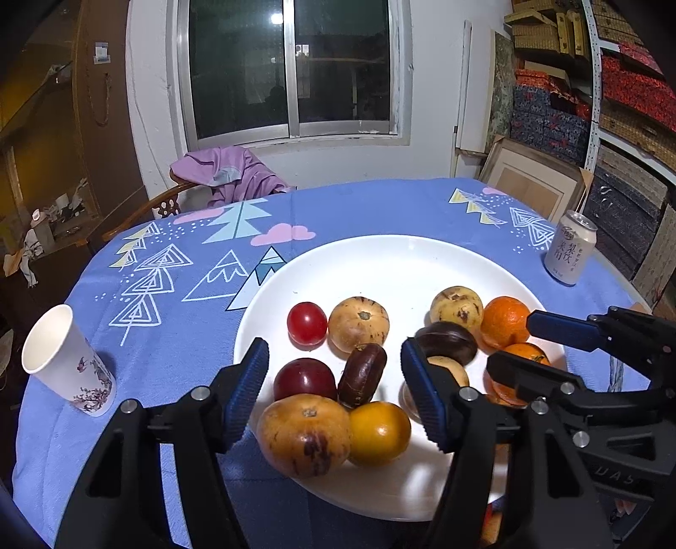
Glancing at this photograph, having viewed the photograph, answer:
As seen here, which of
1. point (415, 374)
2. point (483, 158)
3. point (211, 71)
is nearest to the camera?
point (415, 374)

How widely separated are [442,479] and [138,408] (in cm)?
15.9

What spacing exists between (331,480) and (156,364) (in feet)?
0.59

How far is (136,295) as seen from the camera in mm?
257

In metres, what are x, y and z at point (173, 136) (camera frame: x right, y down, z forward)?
(-0.755, -0.666, 0.912)

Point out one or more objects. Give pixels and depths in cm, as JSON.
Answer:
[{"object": "white plate", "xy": [393, 262], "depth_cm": 26.3}]

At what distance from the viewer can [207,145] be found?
3.621 feet

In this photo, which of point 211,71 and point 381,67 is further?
point 381,67

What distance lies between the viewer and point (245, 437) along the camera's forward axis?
0.14 metres

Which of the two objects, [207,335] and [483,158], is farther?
[483,158]

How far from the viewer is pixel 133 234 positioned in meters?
0.38

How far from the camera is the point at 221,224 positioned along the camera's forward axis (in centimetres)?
37.5

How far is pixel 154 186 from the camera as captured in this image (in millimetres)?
1021

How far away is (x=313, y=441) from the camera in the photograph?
8.6 centimetres

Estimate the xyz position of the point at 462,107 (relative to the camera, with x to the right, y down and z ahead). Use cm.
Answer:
(68.9, -91.9, 105.2)

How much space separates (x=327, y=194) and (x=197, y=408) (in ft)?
1.35

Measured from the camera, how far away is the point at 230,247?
32.6 centimetres

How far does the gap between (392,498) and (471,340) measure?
109 millimetres
